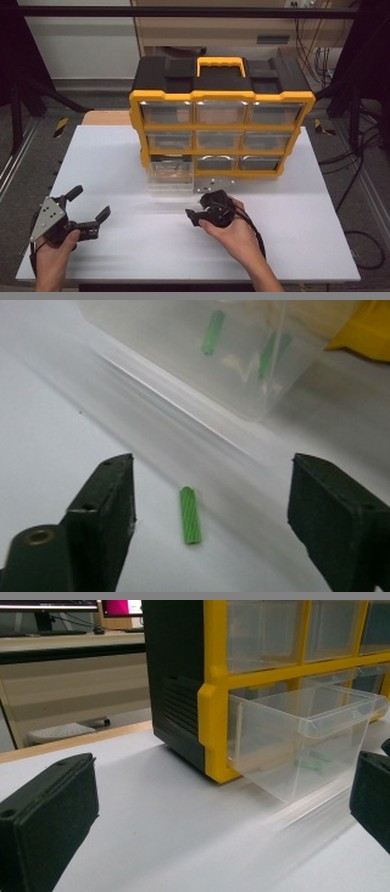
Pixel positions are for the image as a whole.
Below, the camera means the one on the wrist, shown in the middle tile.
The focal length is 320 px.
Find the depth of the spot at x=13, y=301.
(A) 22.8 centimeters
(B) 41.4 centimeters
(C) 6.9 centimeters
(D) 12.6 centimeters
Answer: (A) 22.8 centimeters
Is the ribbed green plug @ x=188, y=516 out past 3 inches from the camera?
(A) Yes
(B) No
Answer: (A) Yes
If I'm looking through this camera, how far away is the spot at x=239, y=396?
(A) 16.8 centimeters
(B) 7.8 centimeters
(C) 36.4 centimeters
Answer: (A) 16.8 centimeters
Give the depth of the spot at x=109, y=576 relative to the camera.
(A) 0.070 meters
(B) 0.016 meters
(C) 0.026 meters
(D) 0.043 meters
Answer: (A) 0.070 meters
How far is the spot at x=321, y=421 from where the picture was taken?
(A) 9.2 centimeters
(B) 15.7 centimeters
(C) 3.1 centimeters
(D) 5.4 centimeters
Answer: (B) 15.7 centimeters
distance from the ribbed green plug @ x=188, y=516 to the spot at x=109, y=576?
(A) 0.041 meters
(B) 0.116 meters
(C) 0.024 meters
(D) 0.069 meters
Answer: (D) 0.069 meters
